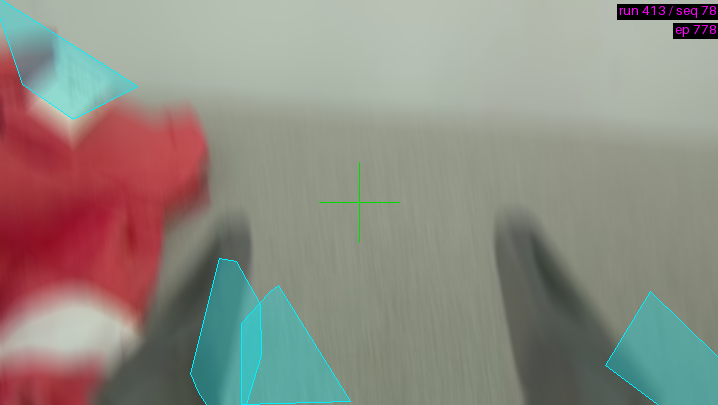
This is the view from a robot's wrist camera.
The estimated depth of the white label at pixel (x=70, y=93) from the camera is 296 millimeters.
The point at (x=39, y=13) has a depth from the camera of 634 millimeters.
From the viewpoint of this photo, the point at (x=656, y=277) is 293 millimeters away.
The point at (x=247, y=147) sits 403 millimeters from the camera.
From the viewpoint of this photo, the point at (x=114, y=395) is 71 millimeters away.
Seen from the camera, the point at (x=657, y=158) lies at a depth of 412 millimeters.
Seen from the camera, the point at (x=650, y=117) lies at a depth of 656 millimeters.
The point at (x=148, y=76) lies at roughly 663 millimeters from the camera.
